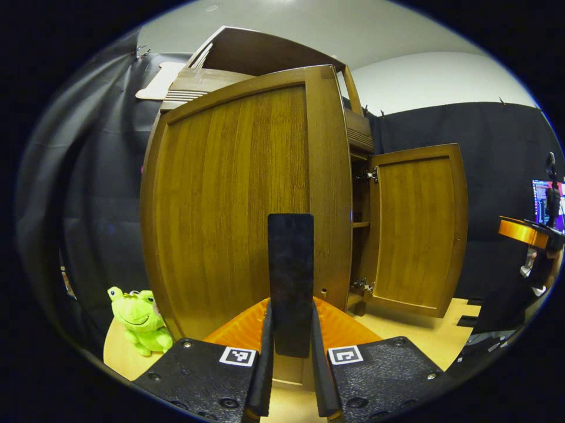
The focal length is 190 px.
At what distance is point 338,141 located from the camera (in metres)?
0.139

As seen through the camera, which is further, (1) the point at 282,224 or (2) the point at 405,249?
(2) the point at 405,249

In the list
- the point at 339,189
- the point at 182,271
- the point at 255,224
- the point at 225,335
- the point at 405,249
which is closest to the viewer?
the point at 225,335

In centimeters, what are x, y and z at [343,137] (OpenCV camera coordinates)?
(4.9, -6.9, 13.7)

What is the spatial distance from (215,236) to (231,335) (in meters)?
0.120

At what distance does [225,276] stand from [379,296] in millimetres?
499

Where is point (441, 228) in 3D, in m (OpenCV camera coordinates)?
(0.370, 0.044, 0.321)

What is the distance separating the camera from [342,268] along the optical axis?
133mm

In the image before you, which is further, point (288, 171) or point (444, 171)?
point (444, 171)

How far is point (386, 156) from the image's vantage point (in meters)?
0.437

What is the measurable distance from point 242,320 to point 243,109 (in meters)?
0.215

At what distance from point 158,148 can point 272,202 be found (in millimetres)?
201

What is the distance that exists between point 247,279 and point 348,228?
107 mm

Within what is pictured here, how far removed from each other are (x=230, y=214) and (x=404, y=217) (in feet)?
1.396

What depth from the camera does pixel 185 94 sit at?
0.771 feet

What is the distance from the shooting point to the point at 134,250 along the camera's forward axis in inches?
19.24

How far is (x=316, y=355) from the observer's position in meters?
0.060

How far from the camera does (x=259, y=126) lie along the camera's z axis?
0.547 ft

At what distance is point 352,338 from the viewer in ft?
0.232

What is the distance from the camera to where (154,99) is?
18.47 inches

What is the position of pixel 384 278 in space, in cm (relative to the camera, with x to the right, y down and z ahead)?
(29.0, 21.9, 44.9)

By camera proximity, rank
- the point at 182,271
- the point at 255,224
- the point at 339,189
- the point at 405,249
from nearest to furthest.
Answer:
the point at 339,189
the point at 255,224
the point at 182,271
the point at 405,249
